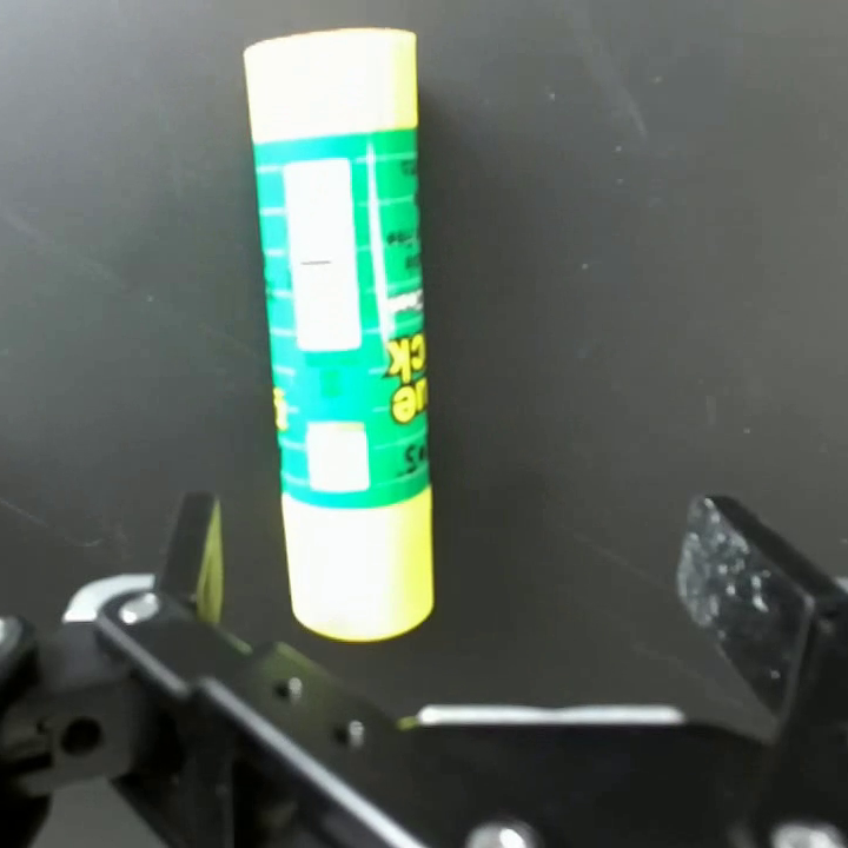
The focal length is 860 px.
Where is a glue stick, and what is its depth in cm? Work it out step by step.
Pixel: (330, 78)
Endpoints: (270, 338), (423, 332)
Size in pixels = sqrt((423 - 270)^2 + (338 - 332)^2) = 153 px
Actual size ≈ 2.8 cm
Distance from the camera = focal length * actual size / size in pixels = 860 * 2.8 / 153 = 15.7 cm
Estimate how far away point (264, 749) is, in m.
0.085
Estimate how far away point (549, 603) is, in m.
0.205
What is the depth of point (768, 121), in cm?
17.3
